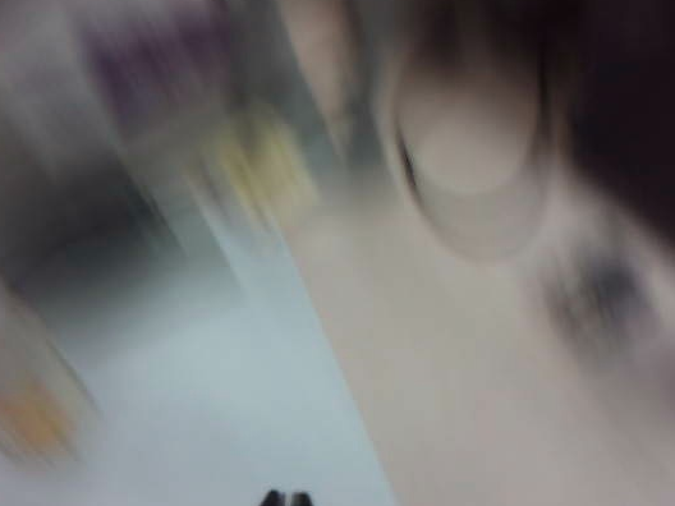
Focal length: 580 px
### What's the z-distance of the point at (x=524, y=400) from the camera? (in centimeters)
51.0 cm.

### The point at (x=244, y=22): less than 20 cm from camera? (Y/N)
N.

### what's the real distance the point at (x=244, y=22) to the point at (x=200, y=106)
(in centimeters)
Approximately 8.5 cm.

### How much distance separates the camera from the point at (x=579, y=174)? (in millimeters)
673 mm from the camera.

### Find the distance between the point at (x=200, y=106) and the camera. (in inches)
20.5 in from the camera.

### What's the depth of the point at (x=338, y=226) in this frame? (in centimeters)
Its depth is about 57.2 cm.

